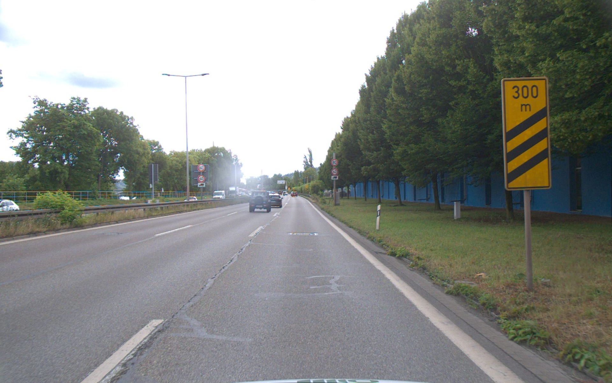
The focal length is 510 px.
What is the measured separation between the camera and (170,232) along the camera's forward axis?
19769 mm

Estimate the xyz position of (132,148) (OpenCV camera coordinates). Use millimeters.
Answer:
(-26296, -5518, 75704)

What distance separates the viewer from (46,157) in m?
64.4

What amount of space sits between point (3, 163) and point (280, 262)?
203 feet

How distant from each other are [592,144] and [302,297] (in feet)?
25.8

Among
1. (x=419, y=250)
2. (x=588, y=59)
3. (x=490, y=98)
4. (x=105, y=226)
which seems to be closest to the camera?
(x=588, y=59)

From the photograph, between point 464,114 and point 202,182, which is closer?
point 464,114

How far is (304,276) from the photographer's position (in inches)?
375

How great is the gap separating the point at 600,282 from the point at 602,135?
430 cm

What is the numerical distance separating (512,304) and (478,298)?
34.0 inches

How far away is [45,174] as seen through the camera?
213 feet

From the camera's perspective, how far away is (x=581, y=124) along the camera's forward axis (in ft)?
34.0

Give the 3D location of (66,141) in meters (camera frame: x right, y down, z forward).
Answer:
(-30.62, -5.64, 64.46)

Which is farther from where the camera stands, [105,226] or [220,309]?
[105,226]

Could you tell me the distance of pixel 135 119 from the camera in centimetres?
7843

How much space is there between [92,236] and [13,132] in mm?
55705

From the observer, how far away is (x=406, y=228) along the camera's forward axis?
21.5 m

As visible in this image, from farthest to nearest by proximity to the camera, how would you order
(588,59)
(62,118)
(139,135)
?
(139,135), (62,118), (588,59)

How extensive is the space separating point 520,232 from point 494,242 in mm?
3160

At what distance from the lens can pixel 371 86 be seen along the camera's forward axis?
37.7 m

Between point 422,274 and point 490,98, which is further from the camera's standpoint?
point 490,98

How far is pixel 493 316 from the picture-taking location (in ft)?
23.0

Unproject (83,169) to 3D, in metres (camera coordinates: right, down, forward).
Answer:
(-30.71, -2.41, 69.43)
